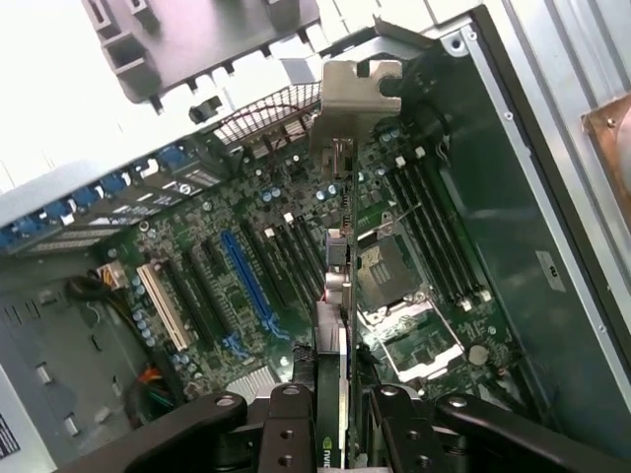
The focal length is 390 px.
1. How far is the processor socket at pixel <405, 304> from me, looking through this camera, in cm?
I'd estimate 36.7 cm.
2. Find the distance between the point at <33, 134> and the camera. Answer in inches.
Around 14.7 in.
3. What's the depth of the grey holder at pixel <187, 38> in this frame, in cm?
Looks like 37.1 cm.
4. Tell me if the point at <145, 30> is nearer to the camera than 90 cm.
Yes.
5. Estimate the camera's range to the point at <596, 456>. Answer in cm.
Roughly 7.8 cm from the viewpoint.
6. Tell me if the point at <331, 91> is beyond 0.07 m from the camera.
Yes.
